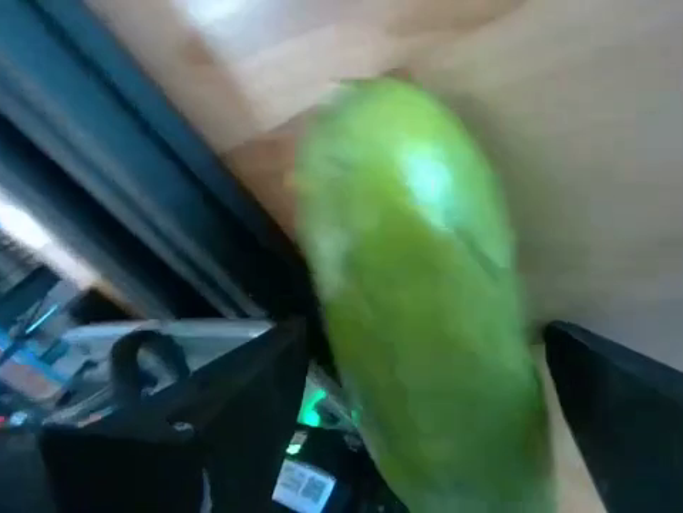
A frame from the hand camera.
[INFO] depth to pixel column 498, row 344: 0.08 metres
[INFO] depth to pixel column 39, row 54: 0.11 metres
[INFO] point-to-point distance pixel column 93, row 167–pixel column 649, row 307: 0.14 metres
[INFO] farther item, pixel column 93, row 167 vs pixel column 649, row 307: pixel column 93, row 167
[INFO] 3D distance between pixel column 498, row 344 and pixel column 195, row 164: 0.09 metres
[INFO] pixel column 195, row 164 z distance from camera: 0.12 metres
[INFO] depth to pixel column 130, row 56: 0.12 metres
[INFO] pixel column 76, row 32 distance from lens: 0.11 metres
